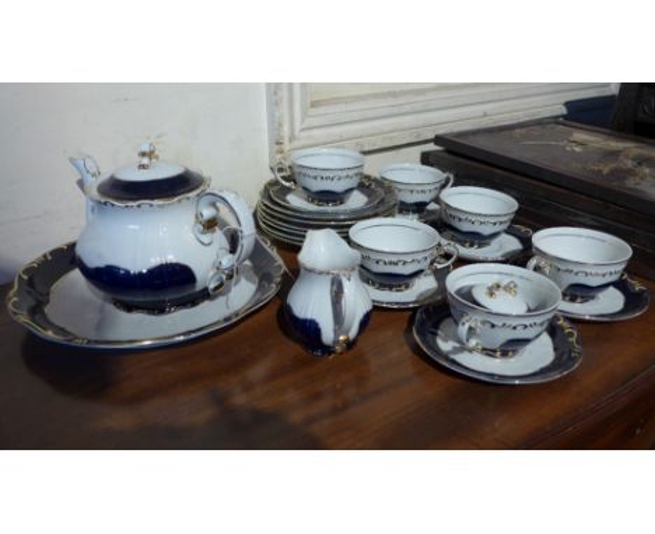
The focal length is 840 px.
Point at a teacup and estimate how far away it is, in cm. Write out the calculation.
Position in the image: (497, 320)
Edges: (448, 304), (556, 309)
Apparent size = sqrt((556 - 448)^2 + (309 - 304)^2) = 108 px
Real size: about 10.3 cm
Depth = focal length * real size / apparent size = 840 * 10.3 / 108 = 80.1 cm
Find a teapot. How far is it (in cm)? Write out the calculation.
Position in the image: (160, 234)
Edges: (87, 211), (245, 259)
Apparent size = sqrt((245 - 87)^2 + (259 - 211)^2) = 165 px
Real size: about 16.1 cm
Depth = focal length * real size / apparent size = 840 * 16.1 / 165 = 82.0 cm
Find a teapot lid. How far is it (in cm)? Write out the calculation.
Position in the image: (150, 179)
Edges: (98, 185), (200, 175)
Apparent size = sqrt((200 - 98)^2 + (185 - 175)^2) = 102 px
Real size: about 9.9 cm
Depth = focal length * real size / apparent size = 840 * 9.9 / 102 = 81.5 cm
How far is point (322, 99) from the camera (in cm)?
112.0
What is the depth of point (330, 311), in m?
0.79
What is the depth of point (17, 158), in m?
0.92
